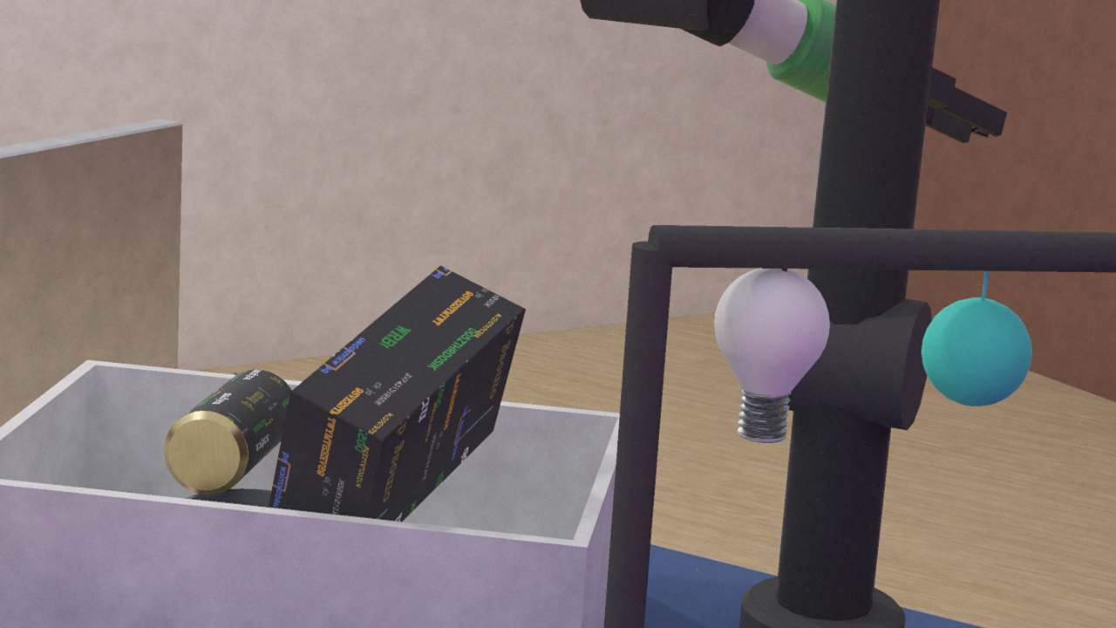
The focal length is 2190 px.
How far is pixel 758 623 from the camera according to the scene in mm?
1371

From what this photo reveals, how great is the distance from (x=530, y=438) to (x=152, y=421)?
26.4 cm

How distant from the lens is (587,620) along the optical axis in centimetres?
127.1

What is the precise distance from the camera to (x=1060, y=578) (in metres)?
4.011

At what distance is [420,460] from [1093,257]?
16.26 inches

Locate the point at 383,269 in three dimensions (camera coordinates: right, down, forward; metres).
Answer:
(-0.411, -0.106, 5.160)

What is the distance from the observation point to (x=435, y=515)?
4.928 ft

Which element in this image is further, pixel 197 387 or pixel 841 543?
pixel 197 387

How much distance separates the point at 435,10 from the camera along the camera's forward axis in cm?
506.7

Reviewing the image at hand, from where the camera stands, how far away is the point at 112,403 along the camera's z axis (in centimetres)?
151.3

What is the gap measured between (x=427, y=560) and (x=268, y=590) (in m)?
0.096

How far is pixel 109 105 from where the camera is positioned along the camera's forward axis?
15.346 feet

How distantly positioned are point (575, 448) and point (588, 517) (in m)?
0.206

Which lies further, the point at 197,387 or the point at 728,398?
the point at 728,398

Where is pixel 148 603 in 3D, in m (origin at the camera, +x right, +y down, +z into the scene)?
(-0.237, 0.167, 1.269)

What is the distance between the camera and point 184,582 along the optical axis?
1263mm

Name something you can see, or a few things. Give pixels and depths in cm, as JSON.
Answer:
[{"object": "box", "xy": [398, 403], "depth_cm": 125.5}, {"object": "can", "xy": [227, 433], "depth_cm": 133.9}]

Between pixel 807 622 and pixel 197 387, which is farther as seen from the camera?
pixel 197 387
